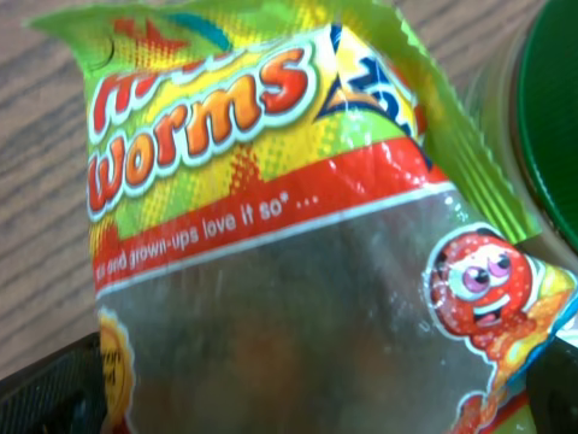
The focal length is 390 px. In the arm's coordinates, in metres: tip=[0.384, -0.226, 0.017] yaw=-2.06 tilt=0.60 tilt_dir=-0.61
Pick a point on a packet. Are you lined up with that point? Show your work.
Packet: pixel (323, 305)
Where the gripper would land if lowered straight down: (311, 356)
Error right in the picture ~ 0.000 m
Error up in the picture ~ 0.016 m
Picture right, in the arm's axes = (cos(yaw), sin(yaw)) = (cos(-2.06), sin(-2.06)) = (-0.470, -0.883)
Picture up, in the arm's axes = (-sin(yaw), cos(yaw)) = (0.883, -0.470)
Move = error right * picture right + error up * picture up = 0.000 * (-0.470, -0.883) + 0.016 * (0.883, -0.470) = (0.014, -0.008) m
Target = tip + move = (0.384, -0.226) + (0.014, -0.008) = (0.398, -0.234) m
Length of the move = sqrt(0.014**2 + (-0.008)**2) = 0.016 m
Lined up (within 0.02 m)? 0.016 < 0.02, so yes
